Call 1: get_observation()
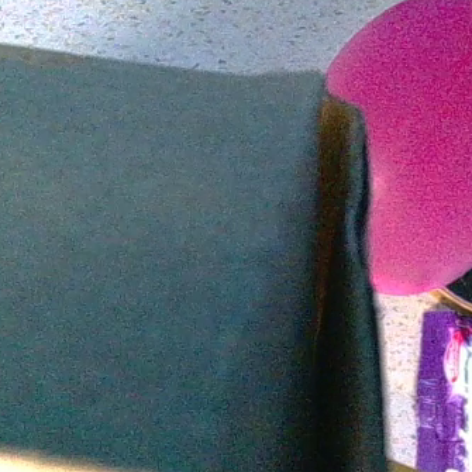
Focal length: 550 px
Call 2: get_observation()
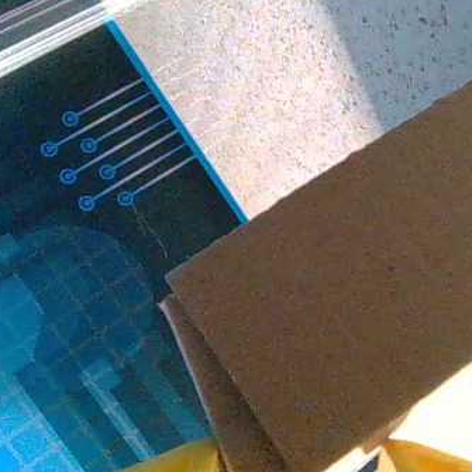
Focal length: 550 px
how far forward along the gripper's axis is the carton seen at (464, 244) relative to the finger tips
15mm
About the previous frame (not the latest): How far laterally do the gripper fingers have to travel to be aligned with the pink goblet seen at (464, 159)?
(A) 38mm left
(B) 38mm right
(B)
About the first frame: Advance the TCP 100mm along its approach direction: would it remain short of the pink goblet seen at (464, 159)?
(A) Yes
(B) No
(B)
